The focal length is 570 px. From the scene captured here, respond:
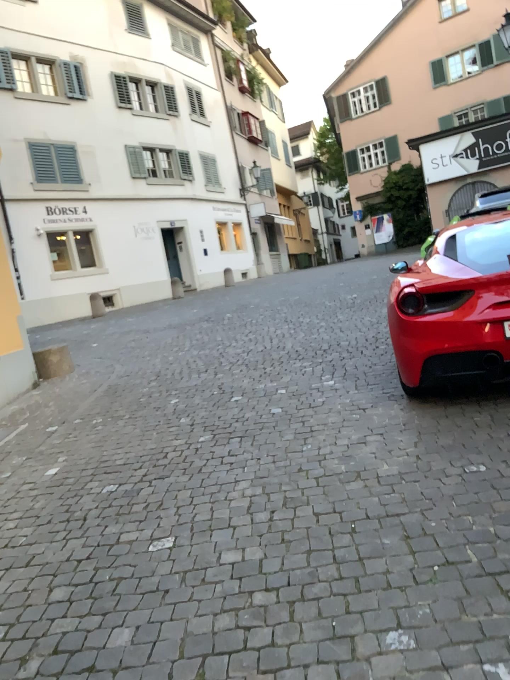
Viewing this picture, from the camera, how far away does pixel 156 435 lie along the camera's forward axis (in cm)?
462

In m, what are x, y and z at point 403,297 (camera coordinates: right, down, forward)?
(1.03, -0.24, 3.91)

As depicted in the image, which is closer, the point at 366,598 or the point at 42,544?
the point at 366,598

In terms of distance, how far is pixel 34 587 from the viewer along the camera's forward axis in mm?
2623

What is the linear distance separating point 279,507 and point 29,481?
6.68 feet

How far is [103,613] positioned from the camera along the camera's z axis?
2.33m

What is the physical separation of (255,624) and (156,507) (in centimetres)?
128

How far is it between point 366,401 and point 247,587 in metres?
2.32

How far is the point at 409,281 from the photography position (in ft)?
13.0

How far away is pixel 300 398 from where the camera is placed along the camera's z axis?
4809mm

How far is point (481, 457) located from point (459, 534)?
78 cm

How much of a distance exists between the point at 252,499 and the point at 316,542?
0.63 meters

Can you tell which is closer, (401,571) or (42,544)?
(401,571)

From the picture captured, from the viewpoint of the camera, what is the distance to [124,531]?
3.01 meters

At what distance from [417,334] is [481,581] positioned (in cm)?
187

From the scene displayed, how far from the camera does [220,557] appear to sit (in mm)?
2576

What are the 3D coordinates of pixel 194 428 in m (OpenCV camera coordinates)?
(-0.49, 0.78, 4.66)

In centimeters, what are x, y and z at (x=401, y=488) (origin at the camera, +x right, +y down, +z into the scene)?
(75, 80, 289)

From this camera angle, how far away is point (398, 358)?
4.03 metres

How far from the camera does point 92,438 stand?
4844 millimetres
